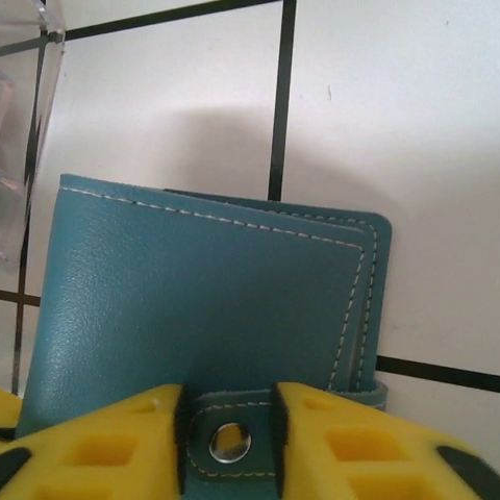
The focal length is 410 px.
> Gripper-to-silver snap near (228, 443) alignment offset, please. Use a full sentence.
To center the silver snap near (228, 443) on the tool axis, the gripper moves 1 mm left and 5 mm down.
